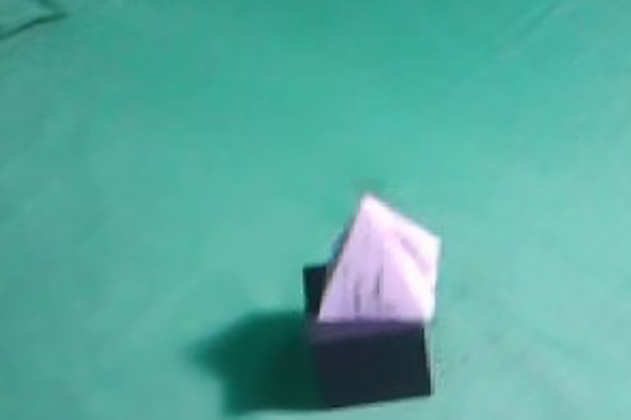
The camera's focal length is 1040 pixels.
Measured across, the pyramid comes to 5.4cm.
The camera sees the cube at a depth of 54.2cm.
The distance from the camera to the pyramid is 53.0cm.
